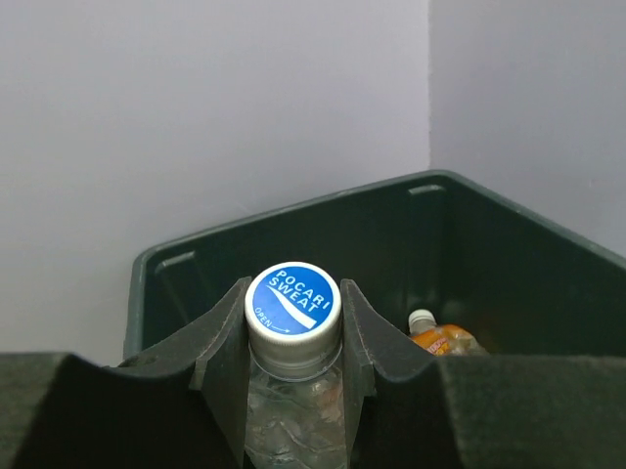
The hand is nearer to either the white cap located at (291, 298) or the bin located at (428, 239), and that one is the white cap.
The gap between the jaw tips and the orange juice bottle located at (448, 339) is about twenty-nine centimetres.
